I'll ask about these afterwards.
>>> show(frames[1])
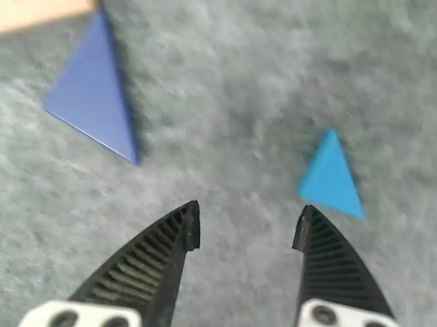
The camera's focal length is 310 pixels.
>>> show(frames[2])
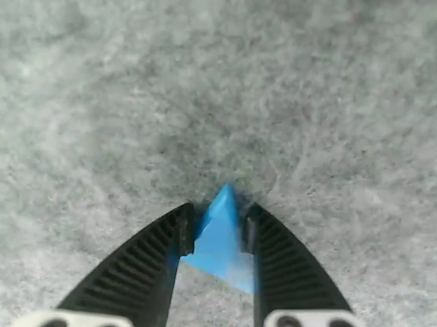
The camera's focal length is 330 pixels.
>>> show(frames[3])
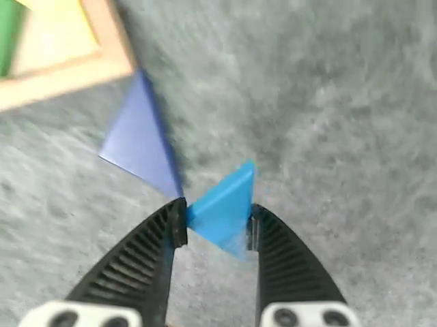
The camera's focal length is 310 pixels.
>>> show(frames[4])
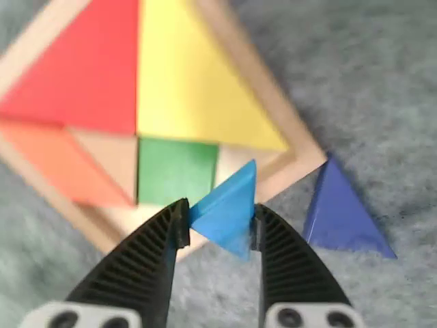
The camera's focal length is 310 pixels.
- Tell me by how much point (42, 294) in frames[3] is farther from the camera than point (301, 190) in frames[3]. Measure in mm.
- 49 mm.
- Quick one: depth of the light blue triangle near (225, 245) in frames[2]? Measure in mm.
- 113 mm.
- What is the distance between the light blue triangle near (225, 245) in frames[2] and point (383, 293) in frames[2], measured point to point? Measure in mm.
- 69 mm.
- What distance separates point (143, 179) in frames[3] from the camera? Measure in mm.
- 158 mm.
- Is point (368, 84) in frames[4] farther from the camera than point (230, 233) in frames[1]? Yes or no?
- No.
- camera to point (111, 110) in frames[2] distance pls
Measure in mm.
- 100 mm.
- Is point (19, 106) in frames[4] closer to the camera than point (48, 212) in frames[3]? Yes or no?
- Yes.
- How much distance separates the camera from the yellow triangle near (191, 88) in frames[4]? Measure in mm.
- 134 mm.
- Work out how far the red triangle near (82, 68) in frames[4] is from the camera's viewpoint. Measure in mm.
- 137 mm.
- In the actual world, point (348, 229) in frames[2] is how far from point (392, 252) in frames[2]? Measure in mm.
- 19 mm.
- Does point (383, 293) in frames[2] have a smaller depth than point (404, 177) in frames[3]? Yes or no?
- Yes.
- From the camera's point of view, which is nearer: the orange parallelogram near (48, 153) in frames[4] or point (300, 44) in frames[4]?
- Point (300, 44) in frames[4].
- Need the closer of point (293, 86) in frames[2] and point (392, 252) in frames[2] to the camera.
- Point (293, 86) in frames[2].
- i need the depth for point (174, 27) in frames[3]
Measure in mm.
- 134 mm.
